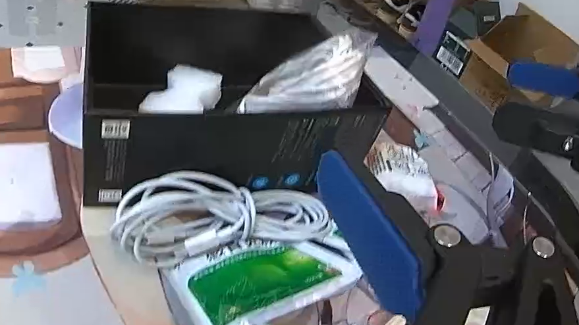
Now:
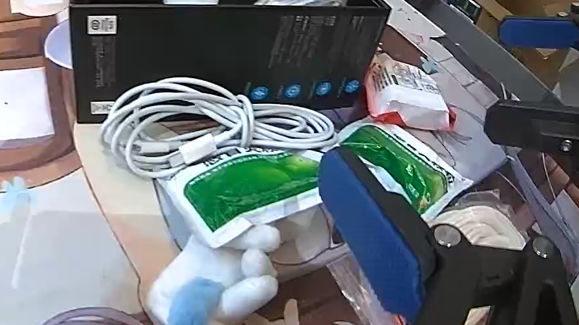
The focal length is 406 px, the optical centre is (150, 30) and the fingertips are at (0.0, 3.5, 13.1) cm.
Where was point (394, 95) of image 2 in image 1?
[387, 183]
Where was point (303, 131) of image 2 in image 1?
[300, 221]
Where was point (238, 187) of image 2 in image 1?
[239, 286]
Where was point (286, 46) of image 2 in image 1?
[290, 144]
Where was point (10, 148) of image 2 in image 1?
[19, 231]
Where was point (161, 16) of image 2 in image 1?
[173, 122]
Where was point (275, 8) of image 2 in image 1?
[283, 114]
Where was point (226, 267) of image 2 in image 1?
out of view
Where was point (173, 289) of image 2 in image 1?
out of view
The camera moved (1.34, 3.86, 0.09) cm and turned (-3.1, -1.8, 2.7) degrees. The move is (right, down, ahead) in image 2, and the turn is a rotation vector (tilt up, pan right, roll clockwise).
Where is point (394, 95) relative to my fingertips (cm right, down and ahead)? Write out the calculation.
Same point in image 1: (387, 183)
Lens distortion: too large to triangulate
Depth: about 21.2 cm
Right of the camera: about 14.9 cm
Down from the camera: about 4.0 cm
From the fingertips = (right, down, depth) - fingertips = (14.9, 4.0, 21.2) - (0.0, 3.5, 13.1) = (14.9, 0.5, 8.1) cm
Between the fingers? no
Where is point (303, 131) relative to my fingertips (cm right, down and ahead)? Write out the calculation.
Same point in image 1: (300, 221)
Lens distortion: too large to triangulate
Depth: about 20.6 cm
Right of the camera: about 8.4 cm
Down from the camera: about 5.5 cm
From the fingertips = (right, down, depth) - fingertips = (8.4, 5.5, 20.6) - (0.0, 3.5, 13.1) = (8.4, 2.0, 7.5) cm
Between the fingers? no
